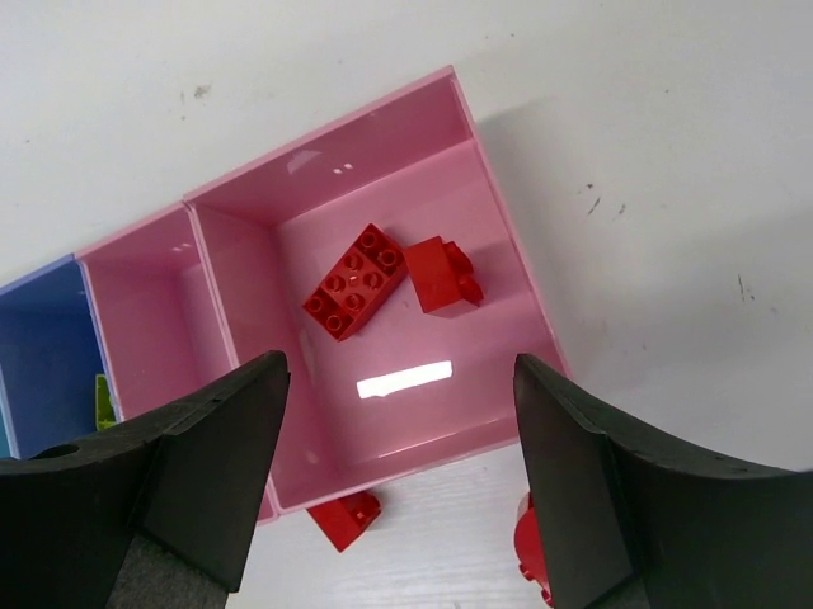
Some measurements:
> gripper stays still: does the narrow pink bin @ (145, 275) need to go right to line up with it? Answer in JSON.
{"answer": true}
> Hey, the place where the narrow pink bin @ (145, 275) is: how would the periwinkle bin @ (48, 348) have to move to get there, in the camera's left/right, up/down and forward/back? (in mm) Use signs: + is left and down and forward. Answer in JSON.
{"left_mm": -64, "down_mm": -45, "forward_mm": -4}
